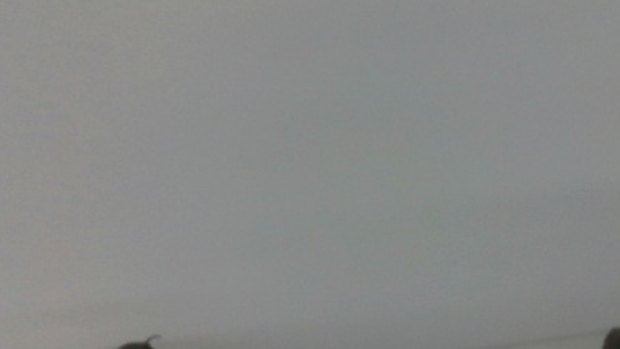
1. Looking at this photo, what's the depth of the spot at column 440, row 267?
64.1 cm
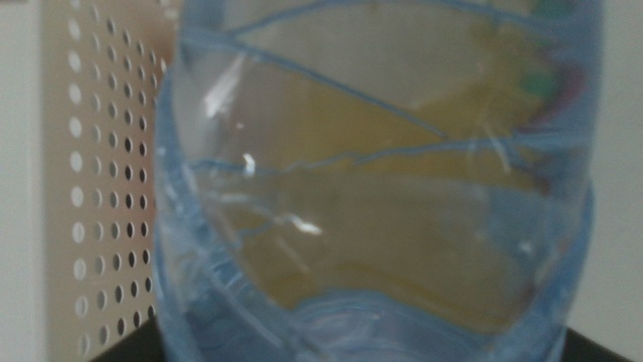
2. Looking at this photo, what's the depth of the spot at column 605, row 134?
32.4 cm
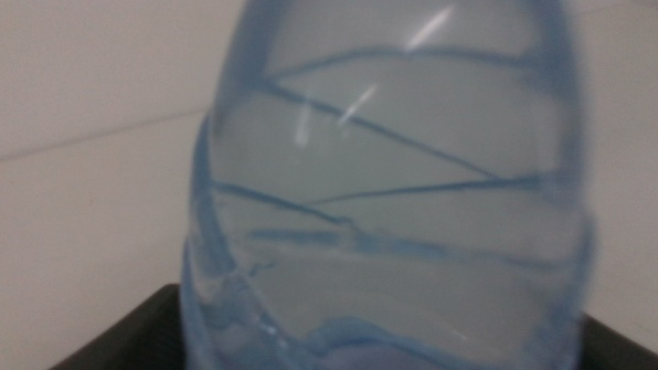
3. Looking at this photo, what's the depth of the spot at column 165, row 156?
28.0 cm
